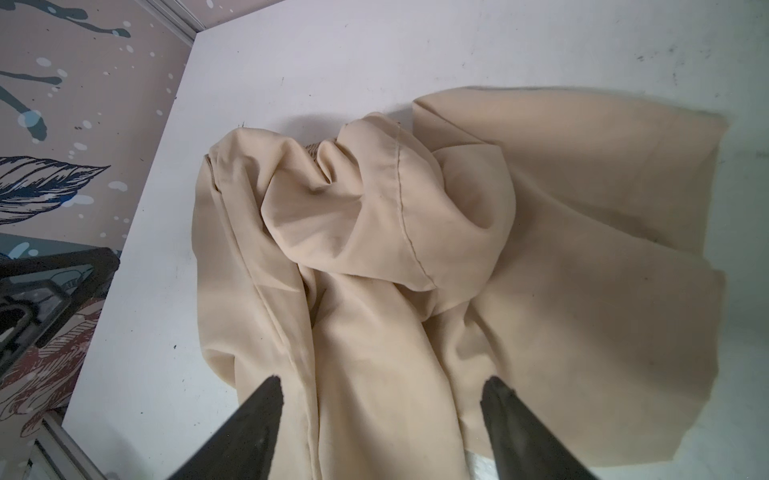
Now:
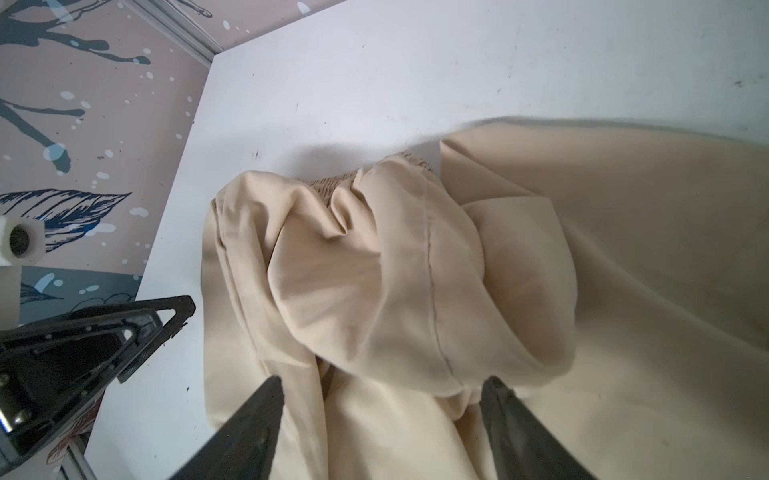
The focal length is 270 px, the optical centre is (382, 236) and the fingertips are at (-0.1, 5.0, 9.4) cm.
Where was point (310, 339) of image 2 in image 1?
[300, 254]
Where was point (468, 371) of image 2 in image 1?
[426, 246]
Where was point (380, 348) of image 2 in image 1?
[360, 243]
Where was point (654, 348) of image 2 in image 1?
[571, 250]
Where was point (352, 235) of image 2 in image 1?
[336, 185]
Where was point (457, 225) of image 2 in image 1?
[423, 155]
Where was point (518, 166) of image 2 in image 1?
[476, 122]
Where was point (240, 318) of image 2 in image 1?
[234, 251]
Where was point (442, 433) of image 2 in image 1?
[410, 324]
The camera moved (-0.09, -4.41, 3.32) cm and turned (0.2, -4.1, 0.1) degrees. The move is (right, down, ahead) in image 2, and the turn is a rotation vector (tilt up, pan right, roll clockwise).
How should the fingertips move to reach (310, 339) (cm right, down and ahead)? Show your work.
Match in image 1: (300, 254)
Lens distortion: small
With the camera's turn undone = (300, 254) rotated by (-0.2, 4.1, -0.1) degrees = (321, 255)
Parallax in y = 255 - 339 = -84 px
Pixels from centre = 255 - 236 = 19 px
Depth = (focal length * move down - pixels from centre * move ahead) / parallax = (270 * (-4.41) - 19 * 3.32) / (-84) = (-1190.7 - 63.08) / (-84) = -1253.78 / (-84) = 14.9 cm
Right of the camera ~ -4.0 cm
Down from the camera ~ 5.4 cm
From the fingertips = (right, down, depth) - fingertips = (-4.0, 5.4, 14.9) - (-0.1, 5.0, 9.4) = (-3.9, 0.4, 5.5) cm
If I closed now, would that point be between the fingertips? no
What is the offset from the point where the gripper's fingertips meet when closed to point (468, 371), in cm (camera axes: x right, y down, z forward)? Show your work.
Match in image 1: (426, 246)
Lens distortion: small
With the camera's turn undone = (426, 246) rotated by (-0.2, 4.1, -0.1) degrees = (446, 247)
Parallax in y = 247 - 371 = -124 px
Pixels from centre = 247 - 236 = 11 px
Depth = (focal length * move down - pixels from centre * move ahead) / parallax = (270 * (-4.41) - 11 * 3.32) / (-124) = (-1190.7 - 36.52) / (-124) = -1227.22 / (-124) = 9.9 cm
Right of the camera ~ 3.2 cm
Down from the camera ~ 4.7 cm
From the fingertips = (right, down, depth) - fingertips = (3.2, 4.7, 9.9) - (-0.1, 5.0, 9.4) = (3.3, -0.3, 0.5) cm
If I closed now, would that point be between the fingertips? maybe
